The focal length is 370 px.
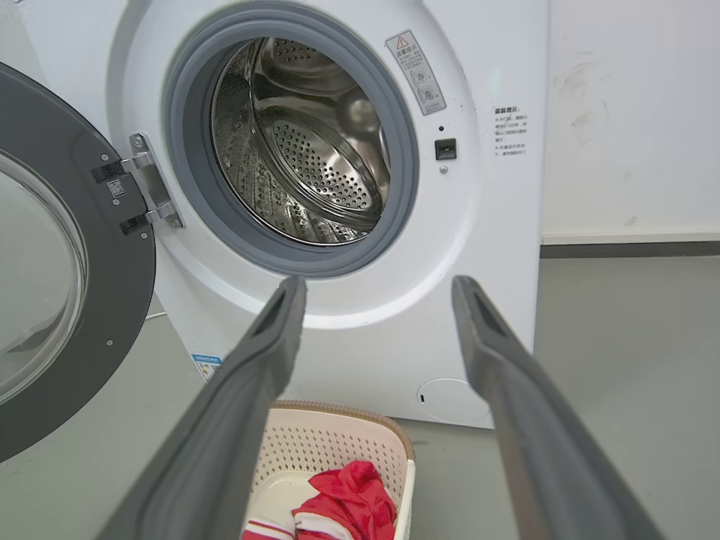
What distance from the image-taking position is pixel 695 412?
1.908 feet

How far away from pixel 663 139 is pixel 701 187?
0.162 meters

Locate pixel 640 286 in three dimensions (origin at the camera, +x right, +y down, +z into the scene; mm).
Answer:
(677, 41, 863)

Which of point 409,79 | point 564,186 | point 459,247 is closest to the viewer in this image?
point 409,79

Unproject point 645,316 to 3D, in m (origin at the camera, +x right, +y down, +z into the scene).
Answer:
(0.624, 0.103, 0.782)

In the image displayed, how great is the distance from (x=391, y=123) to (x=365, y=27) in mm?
95

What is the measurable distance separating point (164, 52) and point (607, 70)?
33.66 inches

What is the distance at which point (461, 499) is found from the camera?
549mm

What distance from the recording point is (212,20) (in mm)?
408

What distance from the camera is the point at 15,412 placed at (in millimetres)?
438

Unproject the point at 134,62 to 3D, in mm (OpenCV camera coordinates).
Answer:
(-281, -258, 456)

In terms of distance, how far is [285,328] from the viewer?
0.093 meters

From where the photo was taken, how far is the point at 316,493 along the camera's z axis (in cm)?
57.9

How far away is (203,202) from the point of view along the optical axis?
1.789 feet

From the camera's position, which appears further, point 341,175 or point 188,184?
point 341,175

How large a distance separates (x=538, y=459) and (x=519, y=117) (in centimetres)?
35.8

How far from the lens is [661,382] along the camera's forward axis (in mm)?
643

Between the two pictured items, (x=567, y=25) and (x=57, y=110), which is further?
(x=567, y=25)

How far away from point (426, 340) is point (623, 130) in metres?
0.719

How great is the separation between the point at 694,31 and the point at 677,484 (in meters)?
0.847

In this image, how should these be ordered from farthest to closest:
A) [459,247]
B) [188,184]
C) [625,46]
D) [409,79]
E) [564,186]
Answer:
[564,186] > [625,46] > [188,184] > [459,247] > [409,79]

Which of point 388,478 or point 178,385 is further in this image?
point 178,385

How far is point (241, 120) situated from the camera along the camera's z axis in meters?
0.823
